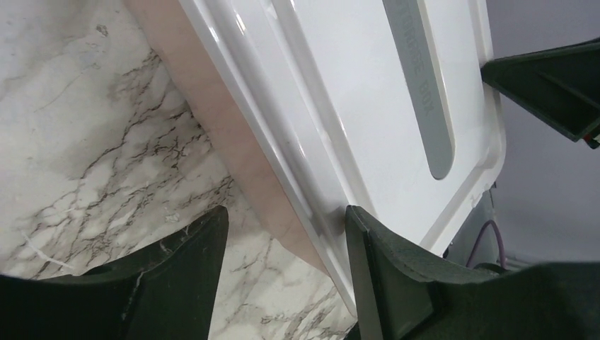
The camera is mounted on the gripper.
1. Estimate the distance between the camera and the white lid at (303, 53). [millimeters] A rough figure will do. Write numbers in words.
one hundred thirty millimetres
